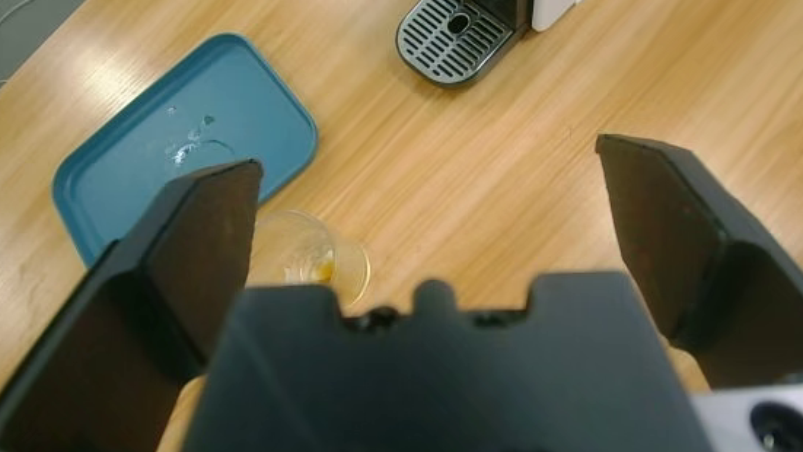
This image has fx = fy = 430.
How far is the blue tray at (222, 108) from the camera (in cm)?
39.6
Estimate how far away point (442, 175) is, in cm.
36.0
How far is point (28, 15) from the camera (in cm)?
152.5
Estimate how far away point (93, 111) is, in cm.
43.3
